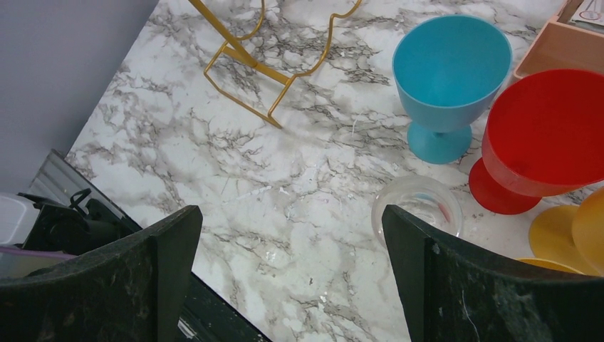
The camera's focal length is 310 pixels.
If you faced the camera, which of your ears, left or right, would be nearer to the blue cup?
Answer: Left.
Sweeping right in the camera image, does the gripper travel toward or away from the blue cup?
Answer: Toward.
